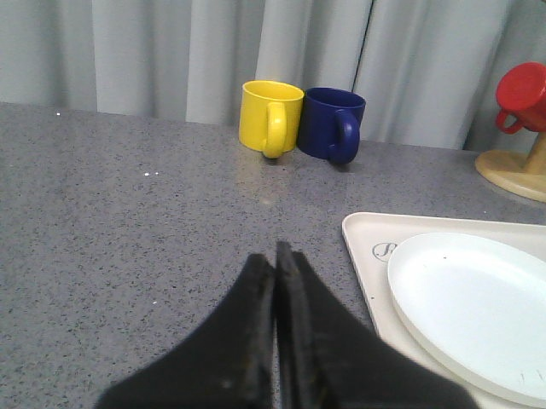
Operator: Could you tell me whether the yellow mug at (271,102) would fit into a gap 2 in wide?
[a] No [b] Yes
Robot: [a] No
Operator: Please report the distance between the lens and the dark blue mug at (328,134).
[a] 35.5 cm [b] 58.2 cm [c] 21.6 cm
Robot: [b] 58.2 cm
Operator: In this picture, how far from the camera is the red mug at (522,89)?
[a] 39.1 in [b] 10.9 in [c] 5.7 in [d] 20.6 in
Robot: [d] 20.6 in
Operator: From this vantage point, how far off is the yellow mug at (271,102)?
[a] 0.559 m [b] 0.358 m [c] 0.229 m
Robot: [a] 0.559 m
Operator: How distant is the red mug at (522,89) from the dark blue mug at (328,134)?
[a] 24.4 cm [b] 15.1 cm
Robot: [a] 24.4 cm
